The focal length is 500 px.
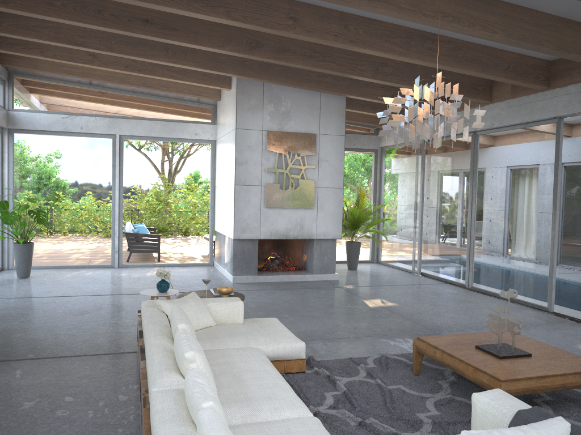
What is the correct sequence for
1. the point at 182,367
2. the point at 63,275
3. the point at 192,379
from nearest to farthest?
1. the point at 192,379
2. the point at 182,367
3. the point at 63,275

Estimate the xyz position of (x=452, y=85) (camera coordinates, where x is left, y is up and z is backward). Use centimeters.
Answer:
(-252, 206, -784)

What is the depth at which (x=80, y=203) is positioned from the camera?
9966mm

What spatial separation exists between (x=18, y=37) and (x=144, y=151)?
11.5ft

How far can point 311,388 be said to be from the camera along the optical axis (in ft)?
13.3

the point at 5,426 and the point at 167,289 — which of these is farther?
the point at 167,289

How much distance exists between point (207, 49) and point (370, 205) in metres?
5.62

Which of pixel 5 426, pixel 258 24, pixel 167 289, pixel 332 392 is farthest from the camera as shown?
pixel 258 24

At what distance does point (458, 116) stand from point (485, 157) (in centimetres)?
554

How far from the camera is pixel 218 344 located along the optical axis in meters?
4.24

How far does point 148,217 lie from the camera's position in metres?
10.4

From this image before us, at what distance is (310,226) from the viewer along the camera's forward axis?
916cm

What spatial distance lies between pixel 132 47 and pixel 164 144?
3.08 metres

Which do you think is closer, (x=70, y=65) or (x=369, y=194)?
(x=70, y=65)

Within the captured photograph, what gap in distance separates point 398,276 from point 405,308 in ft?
9.44

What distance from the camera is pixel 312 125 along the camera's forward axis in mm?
9075

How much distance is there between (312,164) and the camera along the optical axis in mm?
9113

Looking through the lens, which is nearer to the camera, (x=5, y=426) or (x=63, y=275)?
(x=5, y=426)

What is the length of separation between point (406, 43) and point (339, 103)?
9.80 feet

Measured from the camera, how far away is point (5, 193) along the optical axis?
950cm

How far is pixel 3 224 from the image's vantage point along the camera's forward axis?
952cm

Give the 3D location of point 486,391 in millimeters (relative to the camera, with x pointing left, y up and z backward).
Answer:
(-1080, -961, -2773)

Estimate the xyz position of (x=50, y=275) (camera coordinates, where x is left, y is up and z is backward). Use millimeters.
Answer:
(4315, -1047, -9056)
